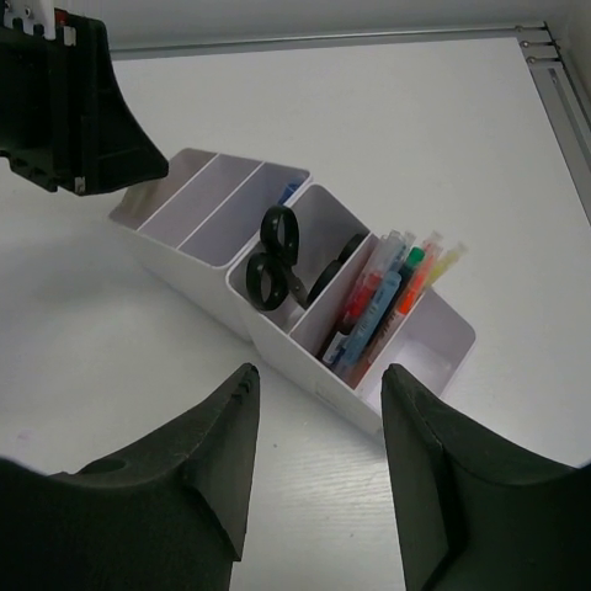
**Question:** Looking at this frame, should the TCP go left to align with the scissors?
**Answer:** yes

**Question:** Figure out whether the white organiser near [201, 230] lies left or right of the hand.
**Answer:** left

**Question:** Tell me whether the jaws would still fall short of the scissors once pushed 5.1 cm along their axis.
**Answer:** yes

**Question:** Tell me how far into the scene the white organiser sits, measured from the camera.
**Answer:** 33.1 cm

